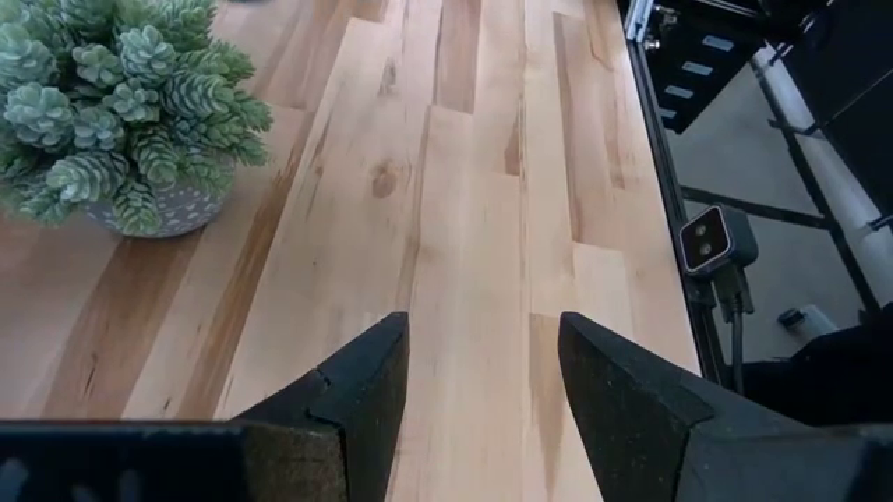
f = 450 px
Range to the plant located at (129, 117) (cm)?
19.7
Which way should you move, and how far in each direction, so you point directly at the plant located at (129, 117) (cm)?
15.2 left / 4.5 up
